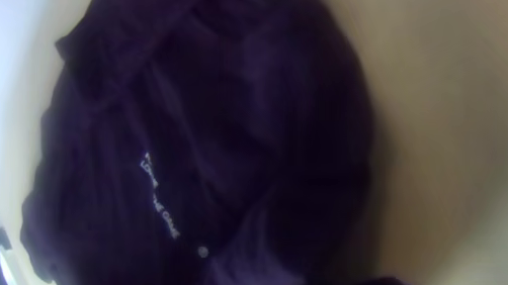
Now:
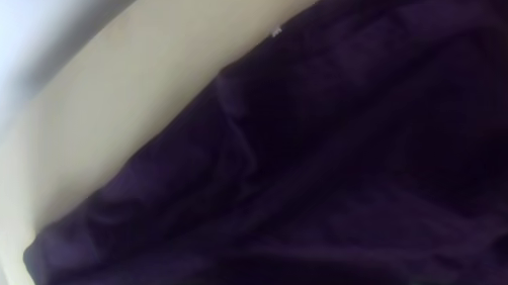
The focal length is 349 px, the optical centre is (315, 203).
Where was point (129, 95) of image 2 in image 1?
[47, 81]
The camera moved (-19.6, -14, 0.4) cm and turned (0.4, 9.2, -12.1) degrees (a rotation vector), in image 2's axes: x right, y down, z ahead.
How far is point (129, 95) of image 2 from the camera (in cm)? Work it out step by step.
Match in image 1: (47, 81)
Lens distortion: too large to triangulate
Estimated depth ≈ 28.4 cm
